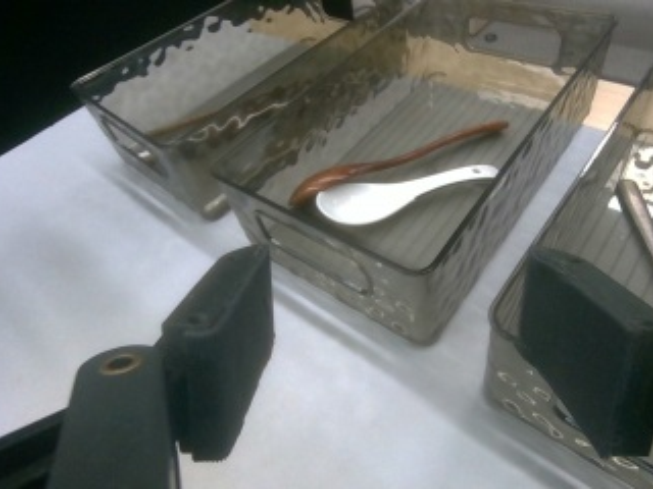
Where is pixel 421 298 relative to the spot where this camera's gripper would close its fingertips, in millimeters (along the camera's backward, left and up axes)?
(-97, -29, -19)

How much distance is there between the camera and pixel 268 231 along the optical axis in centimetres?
27.9

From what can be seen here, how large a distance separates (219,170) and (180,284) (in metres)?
0.096

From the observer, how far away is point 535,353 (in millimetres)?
92

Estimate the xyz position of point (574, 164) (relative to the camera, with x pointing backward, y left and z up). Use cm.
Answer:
(-31.4, -18.3, 5.9)

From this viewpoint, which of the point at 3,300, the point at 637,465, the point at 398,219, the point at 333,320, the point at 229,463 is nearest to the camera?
the point at 637,465

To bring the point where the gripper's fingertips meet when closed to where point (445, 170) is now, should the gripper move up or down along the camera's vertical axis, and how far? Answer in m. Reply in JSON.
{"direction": "up", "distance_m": 0.064}

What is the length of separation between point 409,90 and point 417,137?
0.219 ft

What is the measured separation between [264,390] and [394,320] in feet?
0.278

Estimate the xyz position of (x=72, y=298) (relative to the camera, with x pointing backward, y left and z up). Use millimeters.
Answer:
(-333, 183, -39)

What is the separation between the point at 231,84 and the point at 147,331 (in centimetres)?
29.2

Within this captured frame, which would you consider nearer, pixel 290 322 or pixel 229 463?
pixel 229 463

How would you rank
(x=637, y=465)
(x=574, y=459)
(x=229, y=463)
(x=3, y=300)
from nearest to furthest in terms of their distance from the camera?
(x=637, y=465) → (x=574, y=459) → (x=229, y=463) → (x=3, y=300)

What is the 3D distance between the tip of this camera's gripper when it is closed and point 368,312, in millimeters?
154

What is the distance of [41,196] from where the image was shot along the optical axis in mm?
420

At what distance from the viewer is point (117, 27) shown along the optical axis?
0.553 metres

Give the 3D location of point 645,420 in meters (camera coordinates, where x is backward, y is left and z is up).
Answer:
(-0.068, -0.052, -0.029)

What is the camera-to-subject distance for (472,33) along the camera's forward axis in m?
0.373

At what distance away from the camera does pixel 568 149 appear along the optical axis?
0.322 meters

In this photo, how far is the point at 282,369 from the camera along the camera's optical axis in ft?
0.861

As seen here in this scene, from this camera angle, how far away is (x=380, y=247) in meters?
0.302

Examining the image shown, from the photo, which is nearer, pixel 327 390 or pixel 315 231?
pixel 315 231

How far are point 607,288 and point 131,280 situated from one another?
32.0cm

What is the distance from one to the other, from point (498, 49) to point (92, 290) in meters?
0.374

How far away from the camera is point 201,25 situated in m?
0.431

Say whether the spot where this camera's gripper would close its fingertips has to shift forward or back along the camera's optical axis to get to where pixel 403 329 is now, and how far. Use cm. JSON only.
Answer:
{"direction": "forward", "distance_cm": 13.6}
